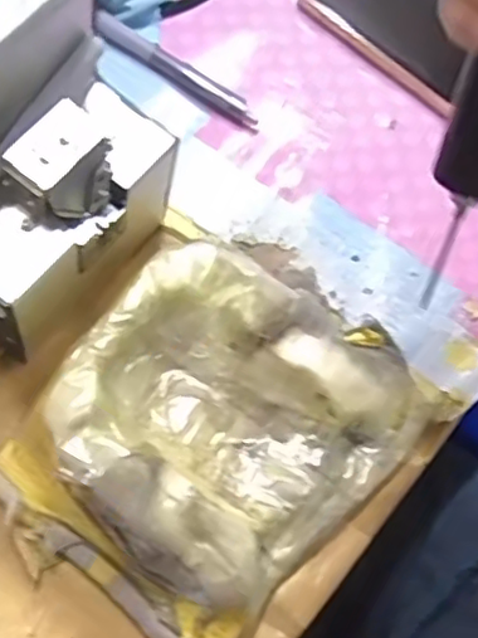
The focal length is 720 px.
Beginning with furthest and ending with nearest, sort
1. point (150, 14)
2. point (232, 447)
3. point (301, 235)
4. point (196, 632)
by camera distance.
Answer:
point (150, 14)
point (301, 235)
point (232, 447)
point (196, 632)

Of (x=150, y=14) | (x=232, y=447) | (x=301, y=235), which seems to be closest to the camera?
(x=232, y=447)

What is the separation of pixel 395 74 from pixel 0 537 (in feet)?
1.28

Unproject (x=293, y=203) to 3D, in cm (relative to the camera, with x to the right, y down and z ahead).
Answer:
(3.1, -6.8, 46.5)

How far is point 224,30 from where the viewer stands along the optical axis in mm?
522

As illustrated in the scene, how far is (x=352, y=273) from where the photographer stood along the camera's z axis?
17.80 inches

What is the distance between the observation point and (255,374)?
0.38 meters

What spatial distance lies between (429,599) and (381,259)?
214mm

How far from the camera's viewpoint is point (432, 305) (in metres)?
0.45

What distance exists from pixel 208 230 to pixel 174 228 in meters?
0.02

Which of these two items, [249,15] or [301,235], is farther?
[249,15]

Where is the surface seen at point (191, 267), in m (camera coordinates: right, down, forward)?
(-0.026, -0.025, 0.379)

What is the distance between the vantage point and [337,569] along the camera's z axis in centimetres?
37.6

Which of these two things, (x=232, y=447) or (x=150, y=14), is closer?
(x=232, y=447)

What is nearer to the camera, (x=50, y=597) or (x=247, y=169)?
(x=50, y=597)

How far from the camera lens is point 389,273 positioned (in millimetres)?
455

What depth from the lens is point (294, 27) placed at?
20.93 inches

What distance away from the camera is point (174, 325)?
38.1 centimetres

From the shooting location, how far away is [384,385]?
0.39 meters

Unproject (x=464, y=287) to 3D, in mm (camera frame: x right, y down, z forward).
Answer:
(133, -15, 460)

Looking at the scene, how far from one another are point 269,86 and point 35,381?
0.819ft

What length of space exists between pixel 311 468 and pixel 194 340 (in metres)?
0.09

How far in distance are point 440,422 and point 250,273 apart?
136mm
